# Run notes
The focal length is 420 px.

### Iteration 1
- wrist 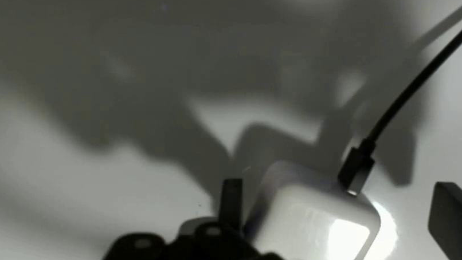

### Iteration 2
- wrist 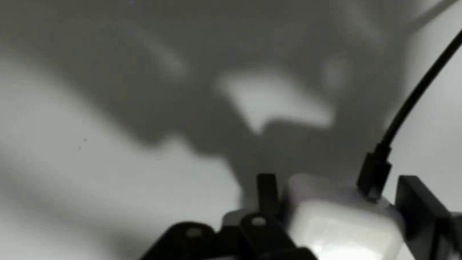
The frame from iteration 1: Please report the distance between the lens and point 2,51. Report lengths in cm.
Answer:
16.5 cm, roughly.
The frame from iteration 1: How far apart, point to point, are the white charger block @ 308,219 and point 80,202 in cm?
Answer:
Best guess: 9.7 cm.
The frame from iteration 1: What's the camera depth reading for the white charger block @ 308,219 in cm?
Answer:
The depth is 14.5 cm.
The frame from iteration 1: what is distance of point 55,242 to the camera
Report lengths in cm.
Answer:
About 18.5 cm from the camera.
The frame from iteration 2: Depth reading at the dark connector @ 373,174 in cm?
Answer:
Its depth is about 15.4 cm.
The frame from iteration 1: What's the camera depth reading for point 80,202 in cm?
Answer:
It's roughly 18.0 cm from the lens.
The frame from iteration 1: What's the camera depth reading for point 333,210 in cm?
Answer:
14.5 cm or so.
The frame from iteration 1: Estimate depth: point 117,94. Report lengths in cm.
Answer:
I'd say 16.8 cm.
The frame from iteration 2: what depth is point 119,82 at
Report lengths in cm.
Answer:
Approximately 16.6 cm.
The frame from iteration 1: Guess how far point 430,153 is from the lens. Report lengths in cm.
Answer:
17.5 cm or so.
